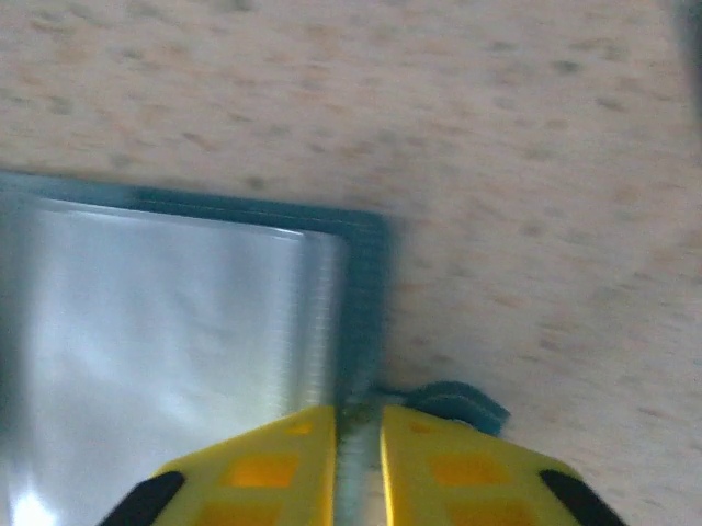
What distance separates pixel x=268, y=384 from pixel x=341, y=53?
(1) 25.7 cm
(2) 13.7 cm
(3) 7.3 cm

(3) 7.3 cm

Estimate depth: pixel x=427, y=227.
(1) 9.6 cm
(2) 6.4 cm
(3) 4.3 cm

(1) 9.6 cm

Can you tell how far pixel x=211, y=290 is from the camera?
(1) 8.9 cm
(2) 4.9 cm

(1) 8.9 cm

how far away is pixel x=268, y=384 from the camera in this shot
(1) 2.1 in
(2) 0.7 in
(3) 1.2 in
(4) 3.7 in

(4) 3.7 in

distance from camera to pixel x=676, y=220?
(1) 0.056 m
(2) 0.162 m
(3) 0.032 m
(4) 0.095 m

(4) 0.095 m

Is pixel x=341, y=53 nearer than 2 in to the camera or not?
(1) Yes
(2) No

(2) No

